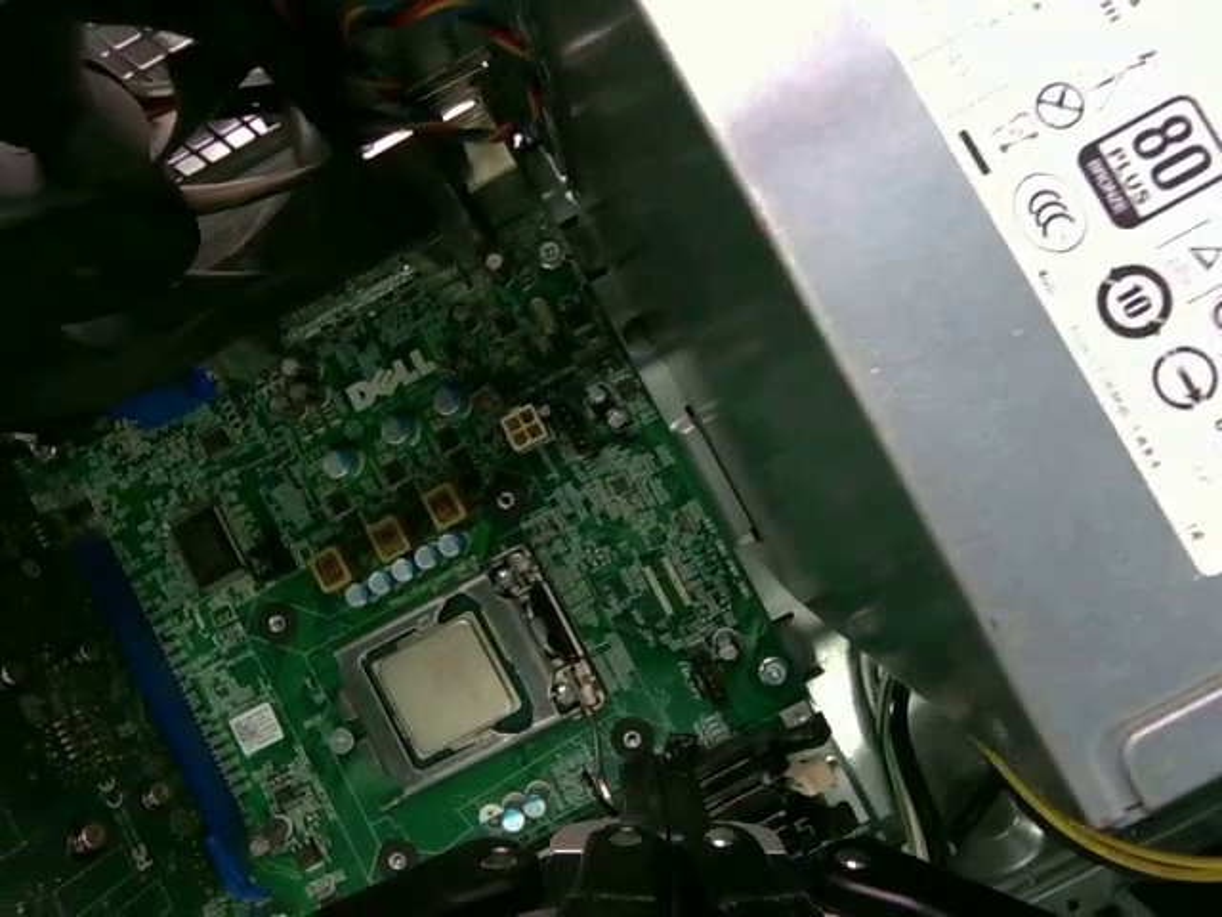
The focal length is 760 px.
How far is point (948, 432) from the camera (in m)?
0.069
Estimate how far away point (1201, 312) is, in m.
0.068
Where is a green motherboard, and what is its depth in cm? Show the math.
Pixel: (434, 574)
Endpoints: (185, 695), (675, 441)
Size in pixels = √((675 - 185)² + (695 - 441)²) = 552 px
True size ≈ 15.9 cm
Depth = focal length · true size / size in pixels = 760 · 15.9 / 552 = 21.9 cm
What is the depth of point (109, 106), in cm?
11.7
